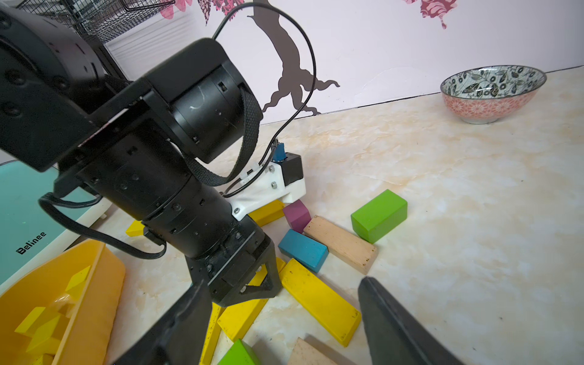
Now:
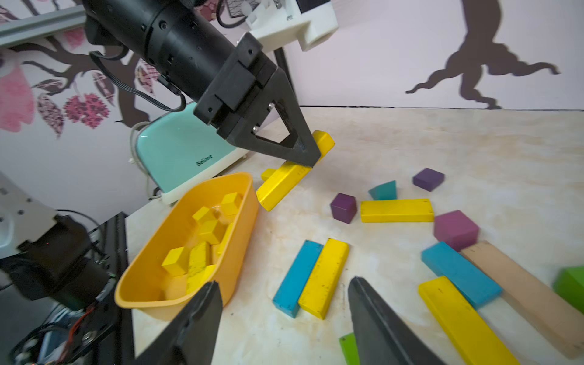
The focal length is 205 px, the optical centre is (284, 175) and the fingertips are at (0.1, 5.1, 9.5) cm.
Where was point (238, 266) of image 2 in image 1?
[100, 358]
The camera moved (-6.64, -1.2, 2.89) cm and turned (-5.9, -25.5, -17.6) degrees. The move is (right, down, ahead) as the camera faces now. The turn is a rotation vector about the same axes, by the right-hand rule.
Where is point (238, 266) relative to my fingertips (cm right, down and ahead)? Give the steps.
Match in image 1: (100, 358)
Lens distortion: small
With the camera's turn undone = (100, 358) rotated by (5.9, 25.5, 17.6) degrees = (201, 253)
Shift in x = 201 − 238 = -37 px
Pixels from centre = 201 − 284 = -83 px
Depth = (focal length × move right − pixels from centre × move ahead) / shift = (205 × (-6.64) − (-83) × 2.89) / (-37) = (-1361.2 − (-239.87)) / (-37) = -1121.33 / (-37) = 30.3 cm
Right of the camera ≈ -6.8 cm
Down from the camera ≈ 12.6 cm
From the fingertips = (right, down, depth) − fingertips = (-6.8, 12.6, 30.3) − (0.1, 5.1, 9.5) = (-6.9, 7.5, 20.8) cm
Would the fingertips close on that exact spot? no
